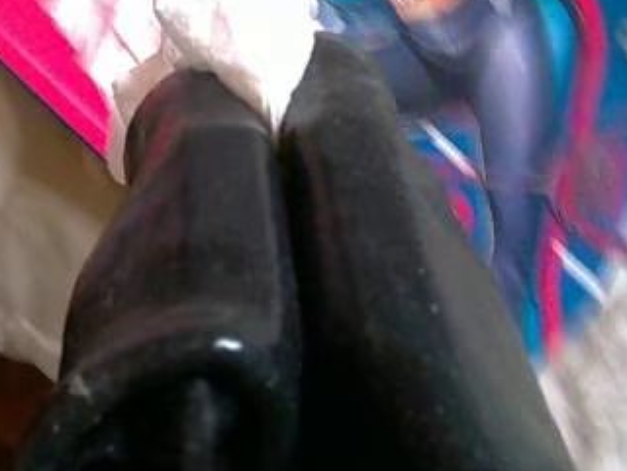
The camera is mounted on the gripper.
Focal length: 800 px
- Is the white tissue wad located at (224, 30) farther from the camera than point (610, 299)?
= no
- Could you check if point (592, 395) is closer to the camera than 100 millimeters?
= no
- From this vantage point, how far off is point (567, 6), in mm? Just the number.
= 233
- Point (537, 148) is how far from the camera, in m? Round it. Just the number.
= 0.24
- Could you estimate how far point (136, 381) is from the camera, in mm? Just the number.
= 69
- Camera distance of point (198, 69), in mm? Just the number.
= 82
